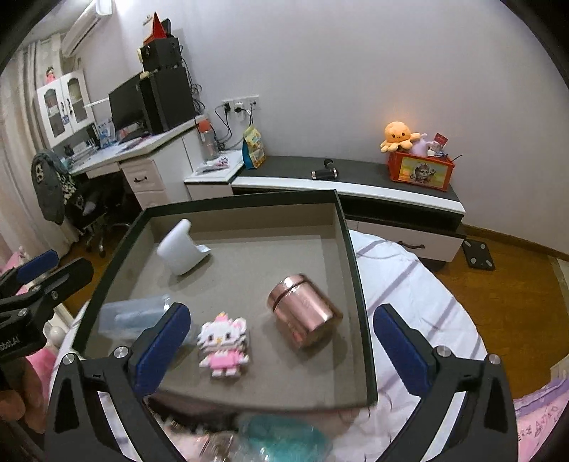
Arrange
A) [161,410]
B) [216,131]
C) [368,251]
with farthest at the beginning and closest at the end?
[216,131] → [368,251] → [161,410]

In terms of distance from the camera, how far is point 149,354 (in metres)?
0.07

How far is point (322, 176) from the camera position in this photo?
0.98 metres

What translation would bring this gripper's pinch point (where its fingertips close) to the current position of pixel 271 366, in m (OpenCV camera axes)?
(-0.008, 0.071, 0.042)

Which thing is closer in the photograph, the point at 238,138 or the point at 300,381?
the point at 300,381

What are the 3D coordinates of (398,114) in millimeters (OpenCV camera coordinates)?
(614, -675, 874)

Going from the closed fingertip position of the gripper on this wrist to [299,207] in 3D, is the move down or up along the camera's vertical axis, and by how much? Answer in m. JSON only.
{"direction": "up", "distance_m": 0.082}

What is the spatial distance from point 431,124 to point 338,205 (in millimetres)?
1118

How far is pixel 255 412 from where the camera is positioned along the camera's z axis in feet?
0.35

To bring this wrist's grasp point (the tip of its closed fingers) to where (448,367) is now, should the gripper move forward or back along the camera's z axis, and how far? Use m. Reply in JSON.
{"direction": "back", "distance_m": 0.079}

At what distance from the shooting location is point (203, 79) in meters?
1.00

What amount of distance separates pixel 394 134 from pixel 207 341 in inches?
42.27

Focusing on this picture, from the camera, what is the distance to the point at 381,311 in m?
0.10

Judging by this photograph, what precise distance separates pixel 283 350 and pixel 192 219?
0.710ft

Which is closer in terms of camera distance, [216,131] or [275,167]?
[275,167]

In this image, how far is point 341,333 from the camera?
7.32 inches

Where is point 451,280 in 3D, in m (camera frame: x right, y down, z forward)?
(0.959, 0.205, 0.943)

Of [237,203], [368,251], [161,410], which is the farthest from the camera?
[237,203]

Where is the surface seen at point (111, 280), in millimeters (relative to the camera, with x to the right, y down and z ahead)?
(-209, 46, 211)

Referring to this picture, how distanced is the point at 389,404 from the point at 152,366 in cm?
17.9

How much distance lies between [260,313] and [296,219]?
132 millimetres

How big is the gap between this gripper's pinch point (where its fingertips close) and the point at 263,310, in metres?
0.09

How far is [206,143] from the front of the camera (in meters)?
1.19

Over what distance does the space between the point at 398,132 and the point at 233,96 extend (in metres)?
0.93

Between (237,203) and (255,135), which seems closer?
(237,203)

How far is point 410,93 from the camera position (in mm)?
769

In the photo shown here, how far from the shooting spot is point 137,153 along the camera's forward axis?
2.815ft
